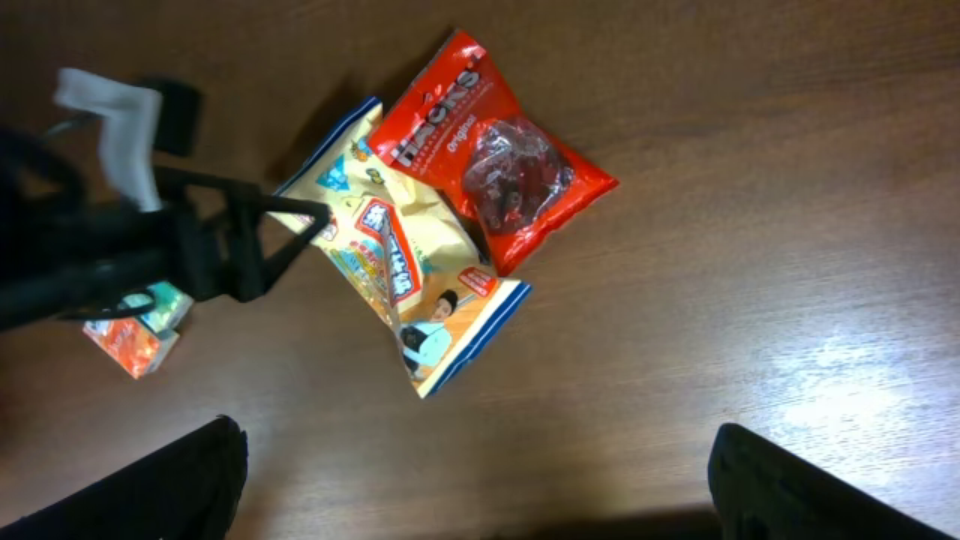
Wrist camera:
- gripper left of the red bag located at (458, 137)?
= Nope.
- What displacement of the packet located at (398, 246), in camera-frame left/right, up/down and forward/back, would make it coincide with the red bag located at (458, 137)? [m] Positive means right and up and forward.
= (0.05, 0.08, -0.02)
